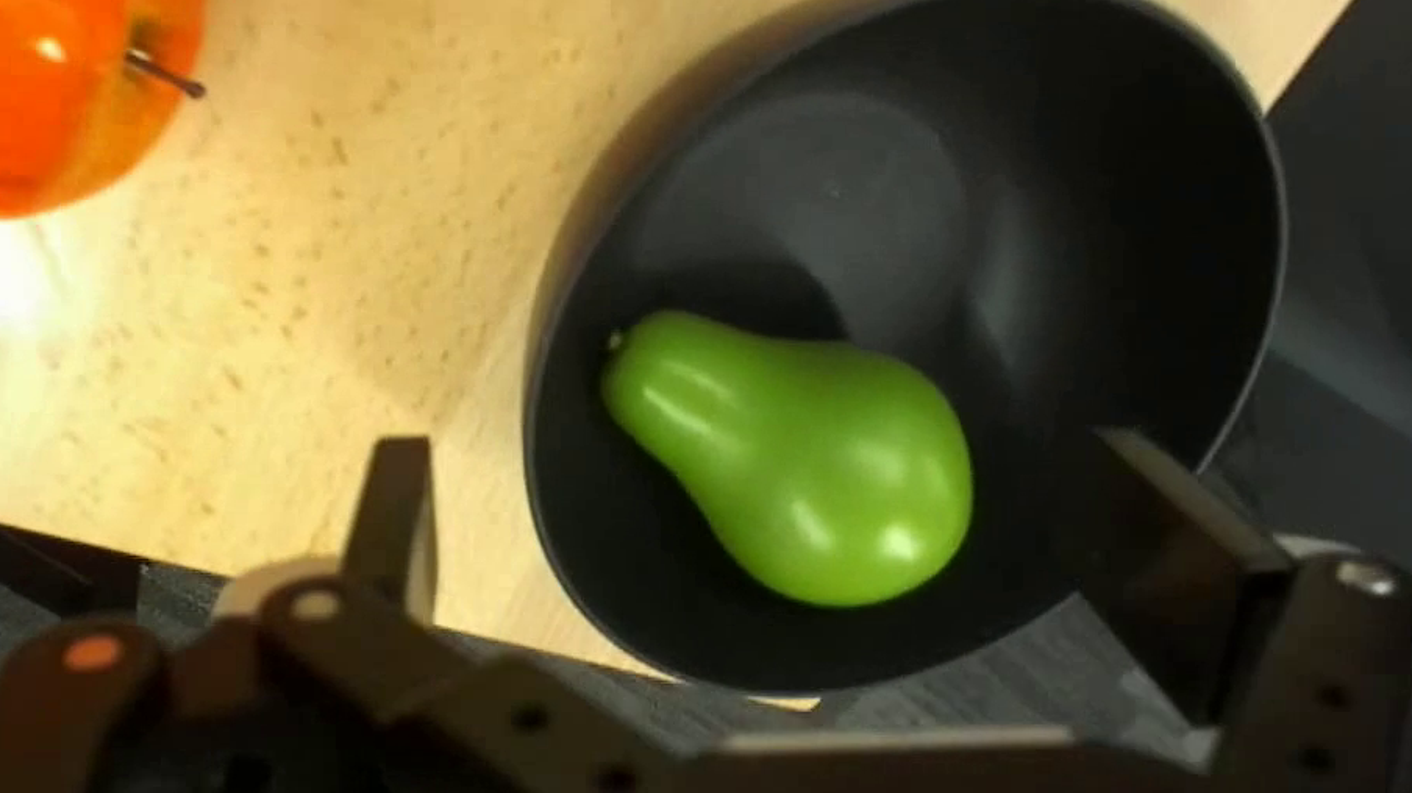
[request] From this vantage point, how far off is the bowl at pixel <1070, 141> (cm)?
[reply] about 26.8 cm
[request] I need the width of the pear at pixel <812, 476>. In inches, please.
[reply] about 3.3 in
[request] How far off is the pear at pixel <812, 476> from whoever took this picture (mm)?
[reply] about 261 mm
